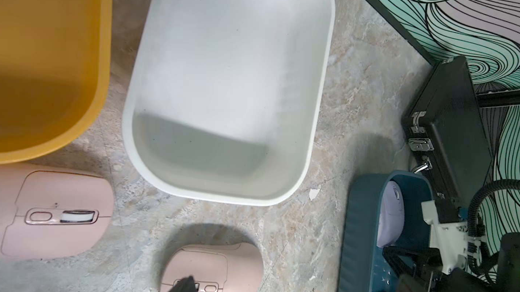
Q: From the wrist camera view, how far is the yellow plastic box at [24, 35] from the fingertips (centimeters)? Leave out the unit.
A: 24.0
